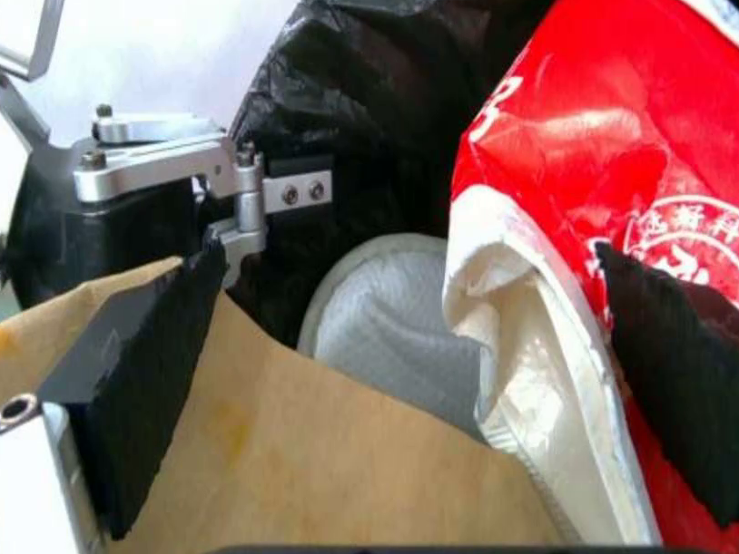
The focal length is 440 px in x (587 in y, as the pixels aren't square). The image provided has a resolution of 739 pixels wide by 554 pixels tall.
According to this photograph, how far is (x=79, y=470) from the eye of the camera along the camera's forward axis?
7.1 centimetres

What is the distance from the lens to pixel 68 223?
0.120 m

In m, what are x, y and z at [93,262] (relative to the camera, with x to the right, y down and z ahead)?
(-0.077, -0.003, 0.123)

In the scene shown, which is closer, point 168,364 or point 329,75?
point 168,364

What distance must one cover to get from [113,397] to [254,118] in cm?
10.9

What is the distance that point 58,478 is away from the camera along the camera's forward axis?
6.2cm

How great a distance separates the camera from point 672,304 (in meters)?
0.089

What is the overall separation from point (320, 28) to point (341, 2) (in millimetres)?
10

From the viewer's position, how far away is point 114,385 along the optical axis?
76mm

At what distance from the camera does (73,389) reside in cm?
7.2

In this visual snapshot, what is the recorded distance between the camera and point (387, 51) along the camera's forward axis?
160 millimetres

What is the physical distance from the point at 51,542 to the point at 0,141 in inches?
4.27

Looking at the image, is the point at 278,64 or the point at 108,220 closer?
the point at 108,220

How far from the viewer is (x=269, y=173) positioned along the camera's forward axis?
6.52 inches

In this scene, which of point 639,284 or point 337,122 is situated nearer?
point 639,284

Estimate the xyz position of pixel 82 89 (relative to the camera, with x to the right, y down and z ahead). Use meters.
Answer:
(-0.343, -0.169, 0.519)

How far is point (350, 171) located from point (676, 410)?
0.128 metres
